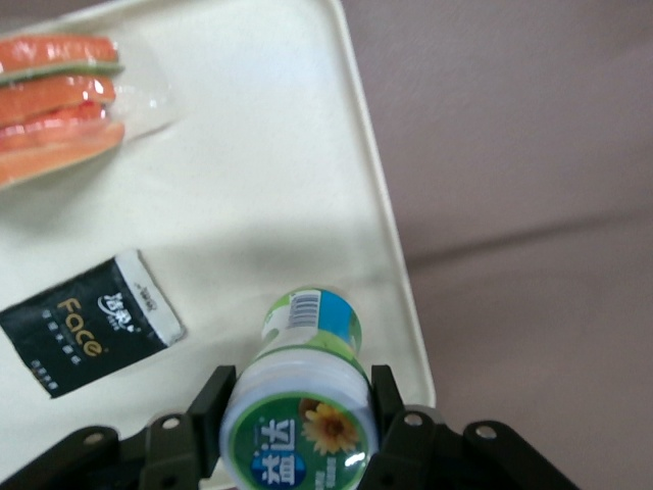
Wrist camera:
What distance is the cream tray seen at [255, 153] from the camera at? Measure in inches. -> 8.1 in
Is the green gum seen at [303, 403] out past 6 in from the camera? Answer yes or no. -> no
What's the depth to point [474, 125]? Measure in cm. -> 20.4 cm
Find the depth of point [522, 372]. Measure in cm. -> 23.3 cm
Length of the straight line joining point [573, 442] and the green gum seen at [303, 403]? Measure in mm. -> 214 mm
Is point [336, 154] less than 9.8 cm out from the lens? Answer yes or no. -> no
